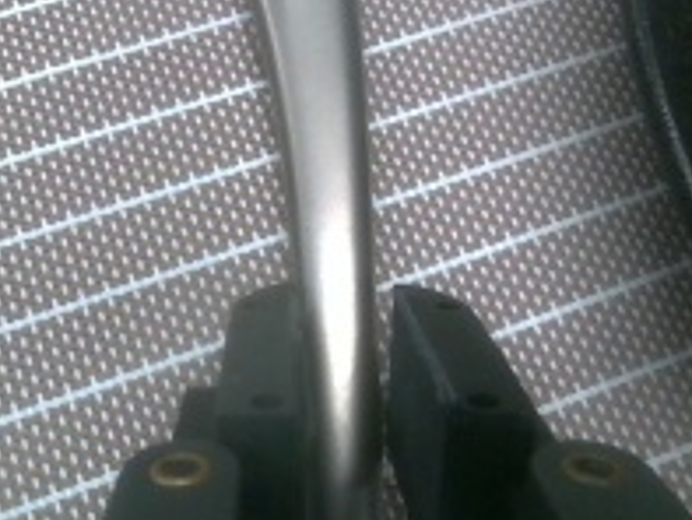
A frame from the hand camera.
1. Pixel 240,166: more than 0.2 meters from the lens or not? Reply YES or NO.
NO
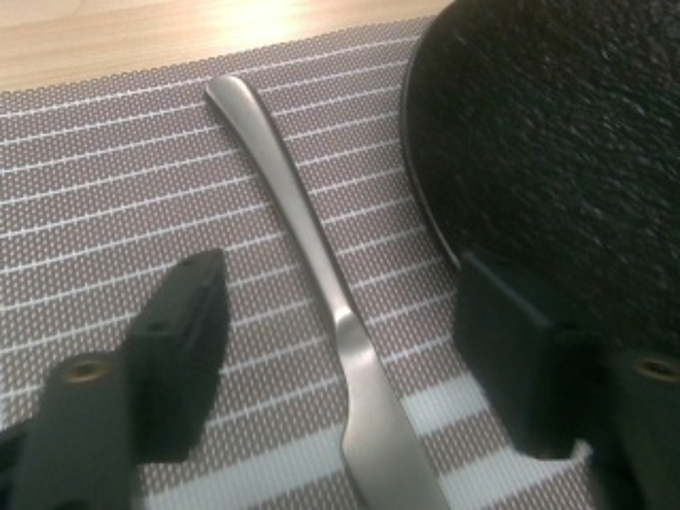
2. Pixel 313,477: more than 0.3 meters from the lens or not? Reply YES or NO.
NO
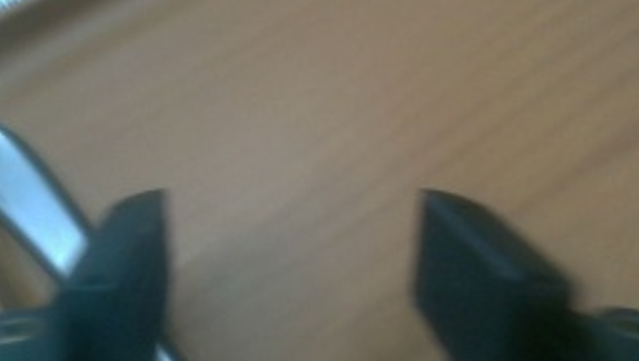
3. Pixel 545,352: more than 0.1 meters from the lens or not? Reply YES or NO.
NO
